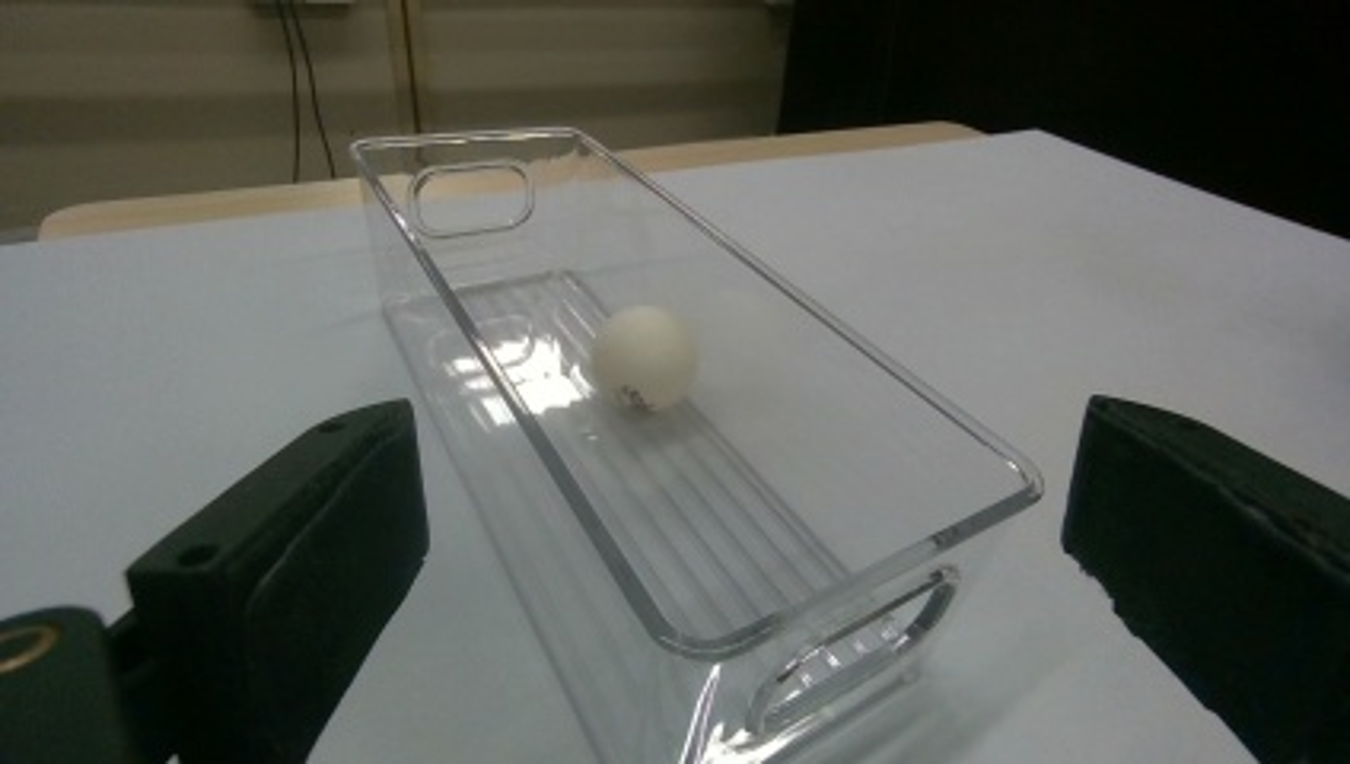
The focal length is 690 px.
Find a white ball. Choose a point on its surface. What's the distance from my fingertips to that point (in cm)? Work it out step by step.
Where the fingertips would meet: pixel (734, 428), depth: about 11.4 cm
White ball: pixel (644, 354), depth: about 24.7 cm
Forward = object depth - fingertip depth = 24.7 - 11.4 = 13.3 cm
Right of the fingertips: about -2.0 cm
Down from the fingertips: about -1.7 cm
Straight-line distance = sqrt(forward^2 + right^2 + down^2) = sqrt(13.3^2 + (-2.0)^2 + (-1.7)^2) = 13.6 cm
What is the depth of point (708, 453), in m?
0.258
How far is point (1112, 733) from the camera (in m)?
0.187
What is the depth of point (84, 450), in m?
0.231
